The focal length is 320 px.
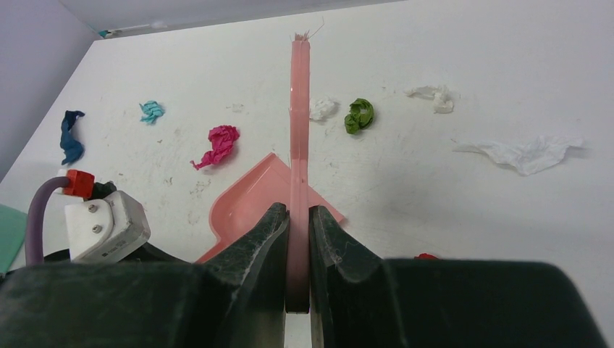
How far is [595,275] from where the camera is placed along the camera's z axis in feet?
0.854

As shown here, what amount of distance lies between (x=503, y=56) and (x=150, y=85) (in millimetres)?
625

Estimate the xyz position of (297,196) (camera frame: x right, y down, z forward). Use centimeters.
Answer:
(-0.3, 1.0, 13.7)

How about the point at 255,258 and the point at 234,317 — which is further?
the point at 255,258

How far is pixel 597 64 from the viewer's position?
332 mm

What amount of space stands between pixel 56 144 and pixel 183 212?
45.4 cm

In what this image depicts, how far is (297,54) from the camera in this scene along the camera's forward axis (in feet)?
0.535

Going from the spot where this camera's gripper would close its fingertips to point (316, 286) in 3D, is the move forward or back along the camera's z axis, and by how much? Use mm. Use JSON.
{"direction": "back", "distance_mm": 57}

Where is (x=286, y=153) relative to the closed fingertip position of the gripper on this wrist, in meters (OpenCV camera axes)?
(-0.022, -0.046, 0.288)

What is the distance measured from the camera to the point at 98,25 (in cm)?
84.1

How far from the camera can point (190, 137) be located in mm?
530

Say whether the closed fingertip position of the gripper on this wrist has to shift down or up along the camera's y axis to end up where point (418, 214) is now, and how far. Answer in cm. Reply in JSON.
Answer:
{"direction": "down", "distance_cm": 2.6}

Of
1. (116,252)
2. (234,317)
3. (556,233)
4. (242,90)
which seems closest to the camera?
(234,317)

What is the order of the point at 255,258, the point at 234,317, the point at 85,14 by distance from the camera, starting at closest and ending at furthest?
the point at 234,317, the point at 255,258, the point at 85,14

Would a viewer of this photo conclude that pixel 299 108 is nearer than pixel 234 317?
No

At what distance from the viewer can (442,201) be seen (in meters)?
0.332

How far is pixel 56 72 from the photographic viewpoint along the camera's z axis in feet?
2.681

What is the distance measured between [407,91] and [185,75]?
429 mm

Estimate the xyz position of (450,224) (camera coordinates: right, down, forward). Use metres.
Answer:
(0.148, 0.052, 0.320)

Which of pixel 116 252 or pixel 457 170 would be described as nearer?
pixel 116 252

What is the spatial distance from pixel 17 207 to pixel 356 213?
0.710 metres

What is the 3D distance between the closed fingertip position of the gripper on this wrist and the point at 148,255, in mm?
232

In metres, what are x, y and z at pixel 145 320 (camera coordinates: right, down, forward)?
(-0.015, 0.014, 0.029)

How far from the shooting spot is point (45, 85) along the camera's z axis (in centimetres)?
80.2

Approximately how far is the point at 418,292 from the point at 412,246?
31.6 centimetres

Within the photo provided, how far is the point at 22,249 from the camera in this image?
574mm

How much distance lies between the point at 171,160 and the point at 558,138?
52.2 centimetres
